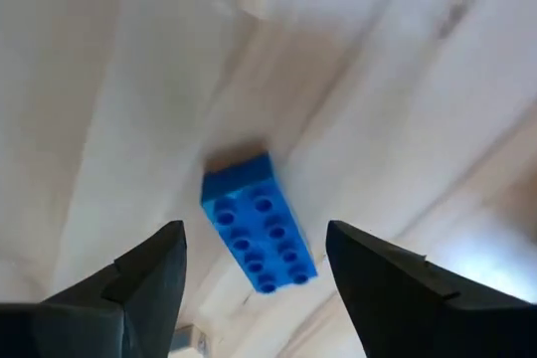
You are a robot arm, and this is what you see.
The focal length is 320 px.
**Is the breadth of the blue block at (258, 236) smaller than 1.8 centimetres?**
no

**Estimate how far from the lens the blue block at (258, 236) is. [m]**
0.14

